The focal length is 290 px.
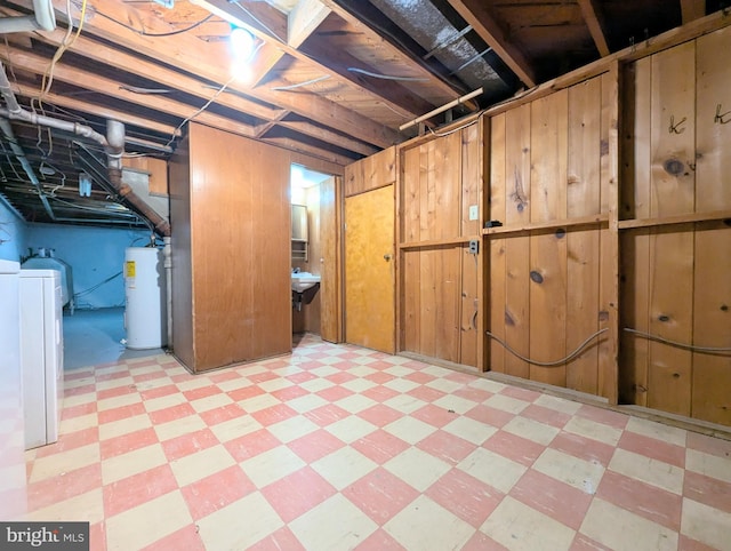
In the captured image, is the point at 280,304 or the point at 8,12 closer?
the point at 8,12

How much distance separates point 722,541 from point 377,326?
2652mm

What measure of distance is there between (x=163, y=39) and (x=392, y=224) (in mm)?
2275

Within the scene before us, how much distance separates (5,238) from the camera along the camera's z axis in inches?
187

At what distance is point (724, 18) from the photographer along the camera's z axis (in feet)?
5.11

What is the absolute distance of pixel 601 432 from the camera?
165cm

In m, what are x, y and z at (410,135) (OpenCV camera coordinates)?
(0.52, -1.62, 3.39)

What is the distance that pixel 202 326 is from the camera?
266 centimetres

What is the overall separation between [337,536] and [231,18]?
7.88ft

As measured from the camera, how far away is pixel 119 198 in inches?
134

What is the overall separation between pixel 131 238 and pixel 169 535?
9.22 m

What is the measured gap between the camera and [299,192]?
4594mm

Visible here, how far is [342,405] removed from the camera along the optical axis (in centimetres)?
200

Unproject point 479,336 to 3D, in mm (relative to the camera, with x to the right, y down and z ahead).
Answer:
(983, 528, 2541)

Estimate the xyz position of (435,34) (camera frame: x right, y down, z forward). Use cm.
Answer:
(46, -158, 193)

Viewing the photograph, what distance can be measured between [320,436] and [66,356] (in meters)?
3.36

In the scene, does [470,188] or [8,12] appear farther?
[470,188]

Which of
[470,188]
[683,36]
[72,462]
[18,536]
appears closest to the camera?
[18,536]

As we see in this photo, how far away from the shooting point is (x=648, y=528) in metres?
1.03

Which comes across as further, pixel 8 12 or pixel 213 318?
pixel 213 318

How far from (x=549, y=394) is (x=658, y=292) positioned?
961 mm

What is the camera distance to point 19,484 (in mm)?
899

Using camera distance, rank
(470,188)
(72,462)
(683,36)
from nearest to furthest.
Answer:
(72,462), (683,36), (470,188)
